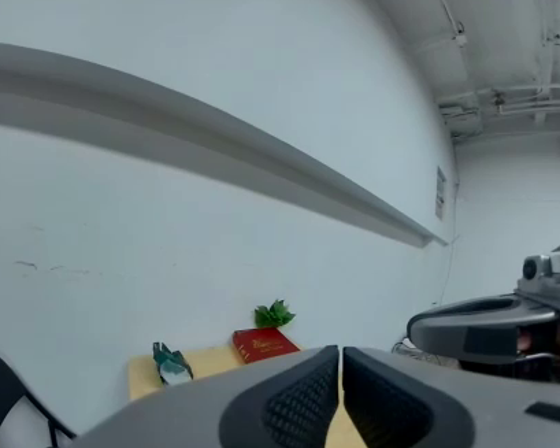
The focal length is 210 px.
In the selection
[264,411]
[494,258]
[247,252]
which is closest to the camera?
[264,411]

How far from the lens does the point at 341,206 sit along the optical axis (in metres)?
1.117

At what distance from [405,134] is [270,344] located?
1581 millimetres

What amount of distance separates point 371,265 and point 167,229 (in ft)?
3.960

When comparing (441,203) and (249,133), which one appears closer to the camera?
(249,133)

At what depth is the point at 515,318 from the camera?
0.066m

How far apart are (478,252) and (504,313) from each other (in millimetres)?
2784

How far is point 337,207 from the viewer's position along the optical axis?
109.8 cm

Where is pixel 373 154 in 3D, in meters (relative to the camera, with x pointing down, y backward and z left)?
(-0.395, -1.024, -0.486)

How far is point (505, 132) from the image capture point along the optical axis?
1.633 meters

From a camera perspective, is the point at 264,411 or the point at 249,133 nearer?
the point at 264,411

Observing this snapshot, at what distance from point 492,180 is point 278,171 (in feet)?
9.401

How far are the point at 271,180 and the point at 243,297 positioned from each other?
48.9 cm

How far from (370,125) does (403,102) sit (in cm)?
63.9

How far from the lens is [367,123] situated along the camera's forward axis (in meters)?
0.998

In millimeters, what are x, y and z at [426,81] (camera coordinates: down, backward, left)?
(-1621, -1648, -1450)

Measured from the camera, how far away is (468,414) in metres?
0.026

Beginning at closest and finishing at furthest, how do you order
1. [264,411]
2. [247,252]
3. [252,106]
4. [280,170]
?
[264,411]
[252,106]
[247,252]
[280,170]

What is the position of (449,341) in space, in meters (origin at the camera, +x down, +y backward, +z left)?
(0.079, -0.092, -0.108)

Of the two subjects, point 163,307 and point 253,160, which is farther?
point 253,160

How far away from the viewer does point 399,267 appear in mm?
1552

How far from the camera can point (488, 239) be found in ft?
5.514

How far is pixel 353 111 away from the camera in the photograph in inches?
36.87
